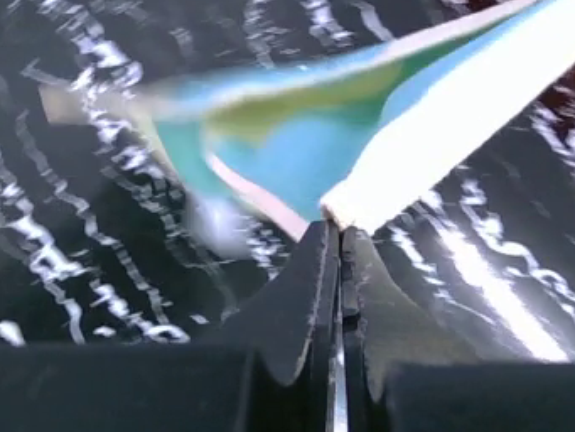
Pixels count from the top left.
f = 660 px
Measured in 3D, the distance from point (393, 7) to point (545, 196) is 9.3 inches.
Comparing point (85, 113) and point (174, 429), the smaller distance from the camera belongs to point (174, 429).
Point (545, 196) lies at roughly 23.5 inches from the camera.
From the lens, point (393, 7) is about 24.8 inches away.
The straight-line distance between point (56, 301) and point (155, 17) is 10.1 inches.
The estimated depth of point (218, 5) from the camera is 23.7 inches.
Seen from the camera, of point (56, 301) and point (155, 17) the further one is point (155, 17).
